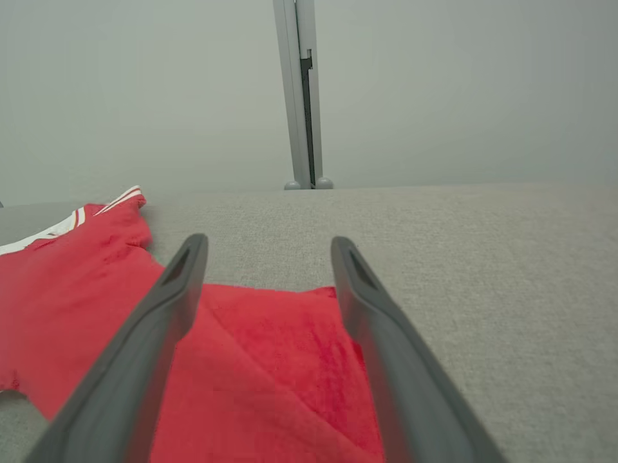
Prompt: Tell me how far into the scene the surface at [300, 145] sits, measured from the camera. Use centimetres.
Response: 66.8 cm.

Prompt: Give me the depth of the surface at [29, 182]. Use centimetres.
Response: 80.9 cm, roughly.

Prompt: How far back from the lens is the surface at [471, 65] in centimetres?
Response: Approximately 56.2 cm.

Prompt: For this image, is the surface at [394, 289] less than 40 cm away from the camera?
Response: Yes

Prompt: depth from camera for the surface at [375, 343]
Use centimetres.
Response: Approximately 7.4 cm.

